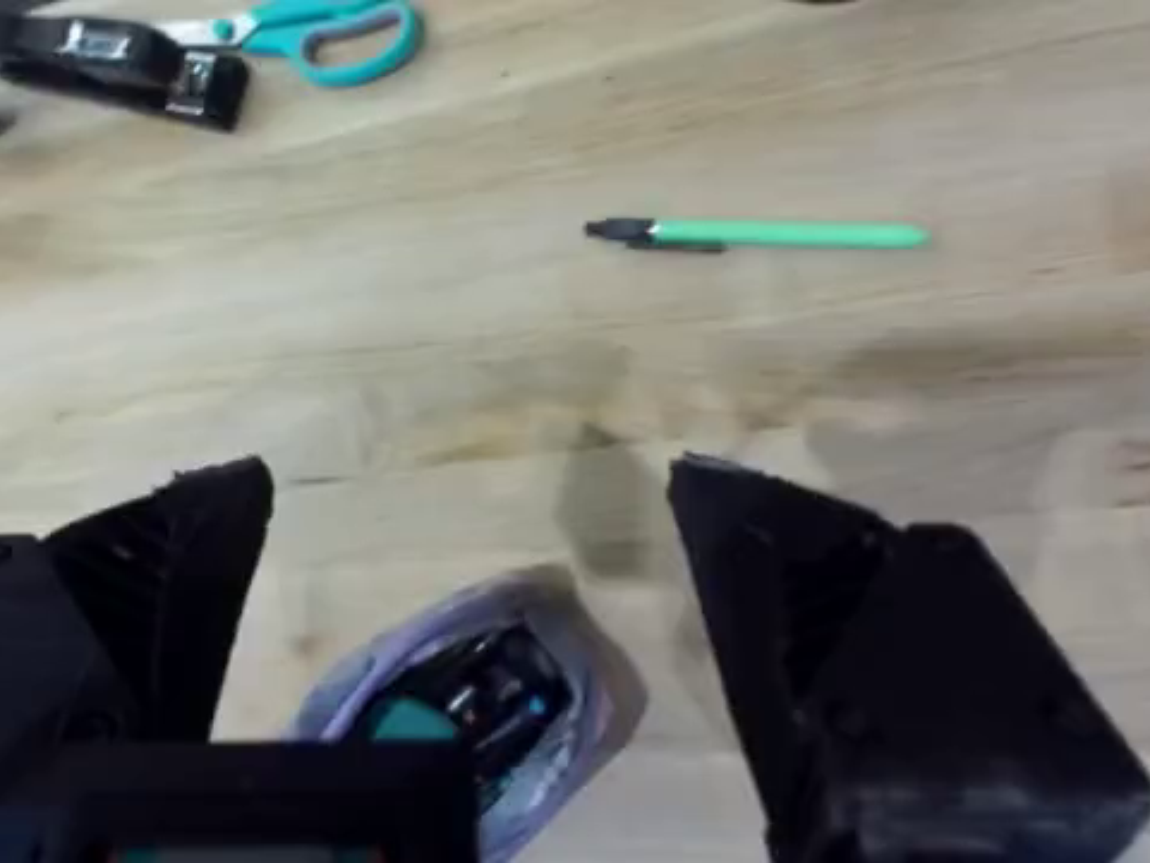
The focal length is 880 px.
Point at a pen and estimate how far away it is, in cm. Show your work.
Position in the image: (640, 231)
Endpoints: (588, 233), (928, 239)
Span in pixels = √((928 - 588)² + (239 - 233)²) = 340 px
Actual span ≈ 14.5 cm
Distance = focal length · actual span / span in pixels = 880 · 14.5 / 340 = 37.5 cm
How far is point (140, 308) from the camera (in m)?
0.512
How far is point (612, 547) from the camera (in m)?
0.406
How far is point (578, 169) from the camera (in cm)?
42.6
